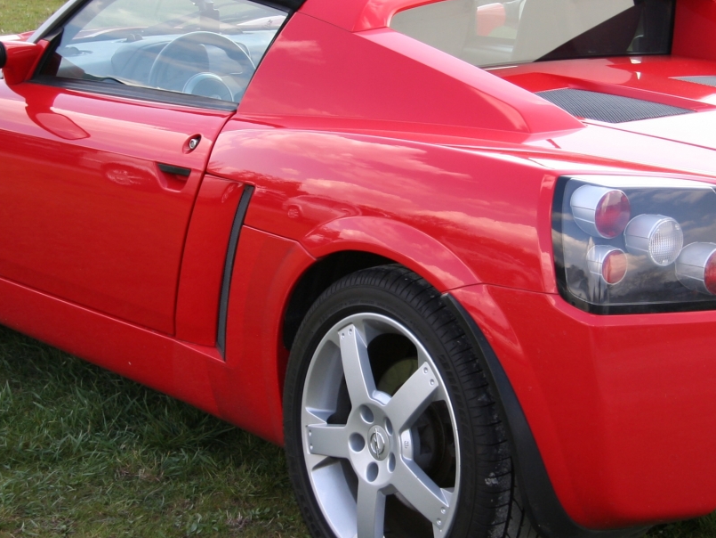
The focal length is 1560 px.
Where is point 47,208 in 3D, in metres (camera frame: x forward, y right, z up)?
(3.91, -0.77, 0.15)

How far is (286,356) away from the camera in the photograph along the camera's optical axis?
3378 millimetres

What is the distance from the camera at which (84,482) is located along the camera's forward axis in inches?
148

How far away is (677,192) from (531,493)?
0.60 meters

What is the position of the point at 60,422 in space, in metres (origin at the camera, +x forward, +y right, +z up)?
(4.07, -0.76, -0.39)

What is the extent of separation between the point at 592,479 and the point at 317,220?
803 millimetres

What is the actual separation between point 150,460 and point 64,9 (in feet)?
4.15

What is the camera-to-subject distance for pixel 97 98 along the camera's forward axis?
3937 millimetres

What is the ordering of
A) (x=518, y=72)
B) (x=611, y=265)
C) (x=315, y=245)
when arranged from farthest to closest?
1. (x=518, y=72)
2. (x=315, y=245)
3. (x=611, y=265)

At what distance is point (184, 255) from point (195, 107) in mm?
374

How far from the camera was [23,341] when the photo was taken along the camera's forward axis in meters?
4.75

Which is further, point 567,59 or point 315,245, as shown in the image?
point 567,59

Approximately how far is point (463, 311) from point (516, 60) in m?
1.18

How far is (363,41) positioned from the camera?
3.35 metres

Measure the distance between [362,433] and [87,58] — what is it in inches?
59.8

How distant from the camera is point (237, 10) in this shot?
3.75m

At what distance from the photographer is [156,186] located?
11.7 feet

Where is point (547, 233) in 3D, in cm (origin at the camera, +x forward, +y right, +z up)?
(271, 33, 6)

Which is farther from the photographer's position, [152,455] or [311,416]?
[152,455]

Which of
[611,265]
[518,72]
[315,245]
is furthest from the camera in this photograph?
[518,72]

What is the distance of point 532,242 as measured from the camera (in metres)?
2.73

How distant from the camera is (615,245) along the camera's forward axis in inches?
106
